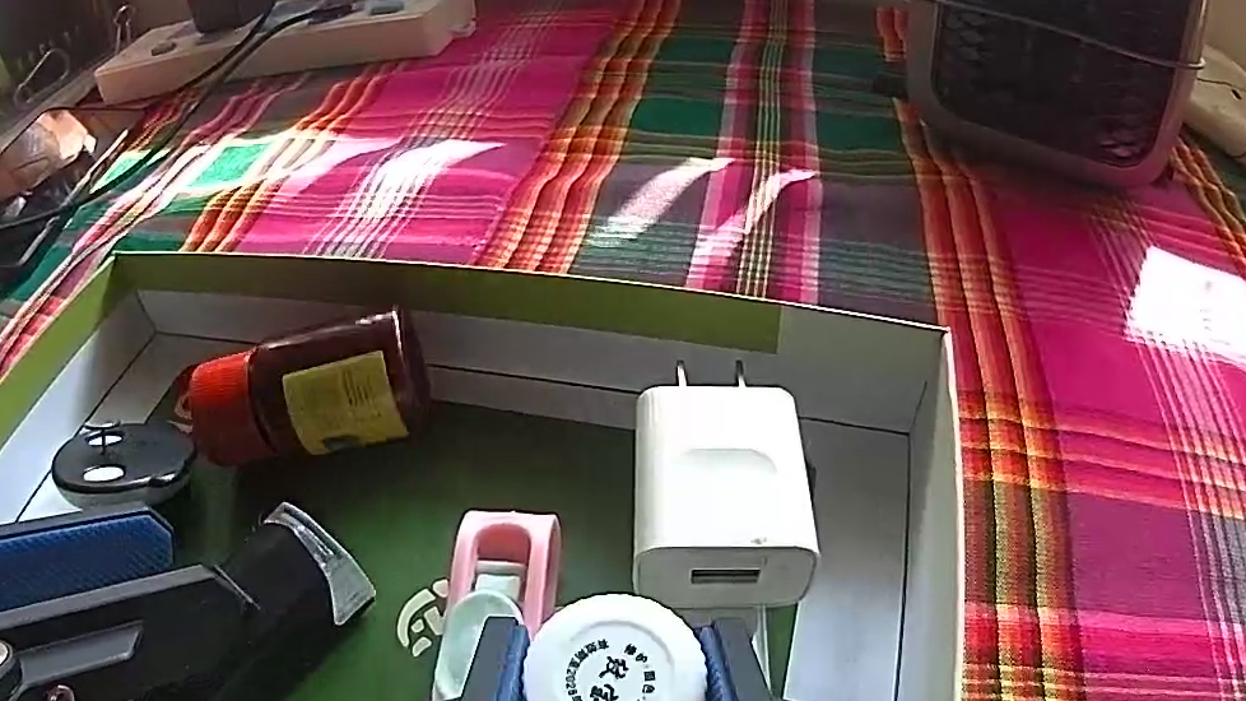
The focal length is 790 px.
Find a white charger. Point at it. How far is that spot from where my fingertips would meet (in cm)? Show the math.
Where the fingertips would meet: at (611, 662), depth ≈ 12.9 cm
White charger: at (720, 519), depth ≈ 13.5 cm
Forward = object depth - fingertip depth = 13.5 - 12.9 = 0.6 cm
Right of the fingertips ≈ 1.9 cm
Down from the fingertips ≈ -2.4 cm
Distance = √(forward² + right² + down²) = √(0.6² + 1.9² + (-2.4)²) = 3.1 cm
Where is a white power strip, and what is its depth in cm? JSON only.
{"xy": [408, 19], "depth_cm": 35.9}
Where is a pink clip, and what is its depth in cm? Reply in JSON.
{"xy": [493, 537], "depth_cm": 15.1}
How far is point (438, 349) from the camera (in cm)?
20.1
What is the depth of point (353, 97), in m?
0.346
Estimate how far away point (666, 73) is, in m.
0.336
